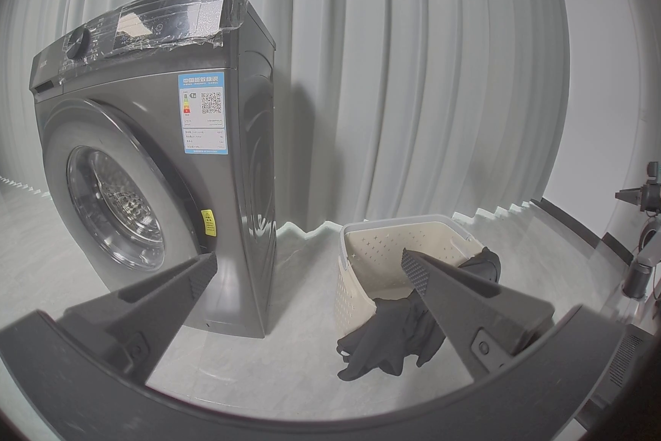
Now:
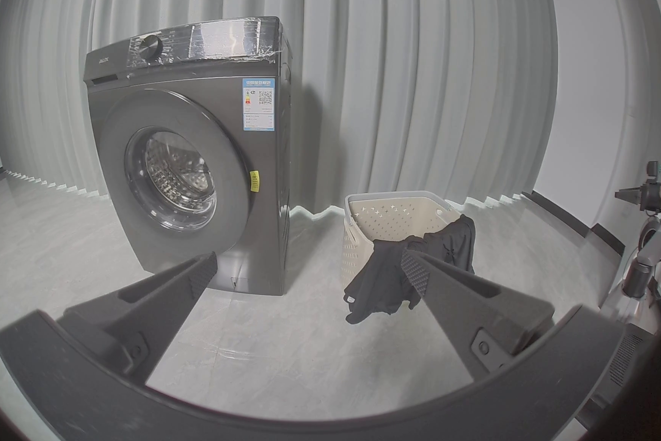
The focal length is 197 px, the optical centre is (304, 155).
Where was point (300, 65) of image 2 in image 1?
[288, 60]
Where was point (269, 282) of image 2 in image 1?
[247, 326]
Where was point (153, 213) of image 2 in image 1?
[106, 243]
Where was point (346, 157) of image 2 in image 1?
[343, 168]
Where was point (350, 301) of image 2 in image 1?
[344, 354]
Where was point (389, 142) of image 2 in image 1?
[393, 150]
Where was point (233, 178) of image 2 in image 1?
[173, 221]
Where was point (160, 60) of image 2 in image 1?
[85, 59]
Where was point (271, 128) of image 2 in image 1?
[223, 149]
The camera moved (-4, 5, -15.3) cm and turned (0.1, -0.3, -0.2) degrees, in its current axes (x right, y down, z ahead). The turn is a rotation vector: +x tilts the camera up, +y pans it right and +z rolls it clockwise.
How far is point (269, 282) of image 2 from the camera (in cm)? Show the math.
In image 1: (247, 326)
Lens distortion: too large to triangulate
Depth ≈ 57.8 cm
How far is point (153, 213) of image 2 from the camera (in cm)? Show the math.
In image 1: (106, 243)
Lens distortion: too large to triangulate
Depth ≈ 49.1 cm
